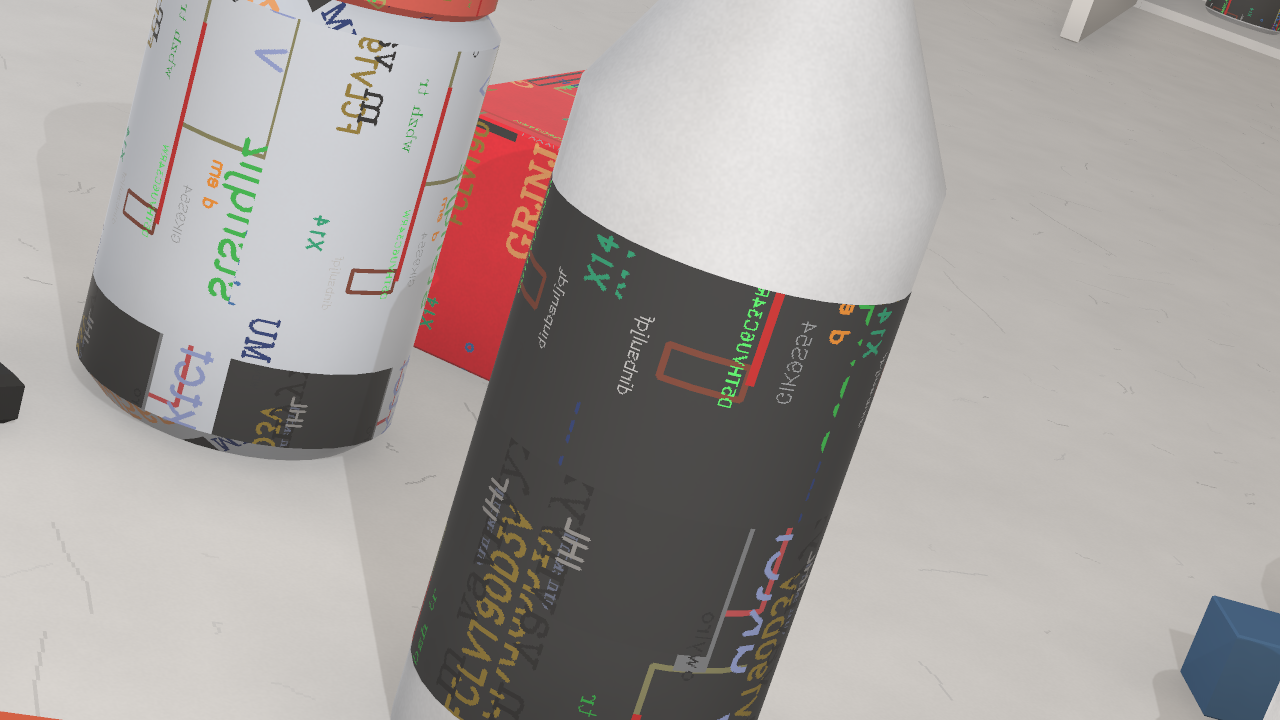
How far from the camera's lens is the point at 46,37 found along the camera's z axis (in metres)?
0.795

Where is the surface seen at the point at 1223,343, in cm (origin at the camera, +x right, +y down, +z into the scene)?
(23.5, -0.7, 89.8)

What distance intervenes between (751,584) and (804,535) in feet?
0.044

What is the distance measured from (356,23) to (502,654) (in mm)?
154

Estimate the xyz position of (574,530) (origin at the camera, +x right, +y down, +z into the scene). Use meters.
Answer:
(-0.011, 0.029, 0.377)

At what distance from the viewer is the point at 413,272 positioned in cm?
51.0

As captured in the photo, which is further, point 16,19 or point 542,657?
point 16,19

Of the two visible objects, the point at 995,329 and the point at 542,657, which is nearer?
the point at 542,657

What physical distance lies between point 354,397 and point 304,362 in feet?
0.059

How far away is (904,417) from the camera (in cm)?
68.3

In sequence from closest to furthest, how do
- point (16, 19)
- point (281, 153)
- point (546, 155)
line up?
point (281, 153)
point (546, 155)
point (16, 19)

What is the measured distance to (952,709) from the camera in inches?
19.58

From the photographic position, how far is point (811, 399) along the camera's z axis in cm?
37.3

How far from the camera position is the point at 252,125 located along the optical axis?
478 millimetres

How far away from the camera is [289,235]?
486 millimetres

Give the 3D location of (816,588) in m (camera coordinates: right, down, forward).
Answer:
(0.043, 0.055, 0.538)

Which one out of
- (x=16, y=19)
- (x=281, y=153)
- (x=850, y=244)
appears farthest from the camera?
(x=16, y=19)

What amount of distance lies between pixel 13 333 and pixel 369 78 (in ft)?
0.401

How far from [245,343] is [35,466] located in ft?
0.173

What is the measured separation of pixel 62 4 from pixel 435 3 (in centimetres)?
40.9

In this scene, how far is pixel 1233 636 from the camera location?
1.744ft

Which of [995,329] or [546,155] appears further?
[995,329]

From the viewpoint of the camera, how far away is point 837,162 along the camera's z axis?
358 mm
